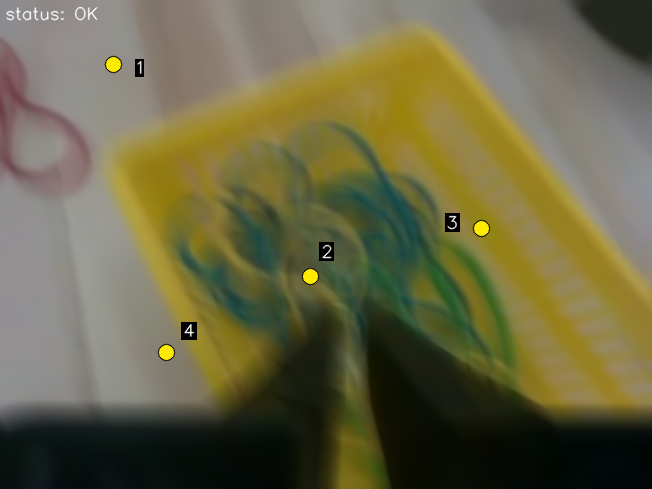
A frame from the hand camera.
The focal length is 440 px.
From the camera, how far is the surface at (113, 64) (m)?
0.190 m

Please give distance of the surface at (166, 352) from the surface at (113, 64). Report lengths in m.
0.128 m

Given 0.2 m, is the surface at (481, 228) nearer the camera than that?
yep

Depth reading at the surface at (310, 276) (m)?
0.152 m

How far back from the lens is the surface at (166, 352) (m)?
0.152 m

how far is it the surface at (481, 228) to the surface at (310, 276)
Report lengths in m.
0.064 m

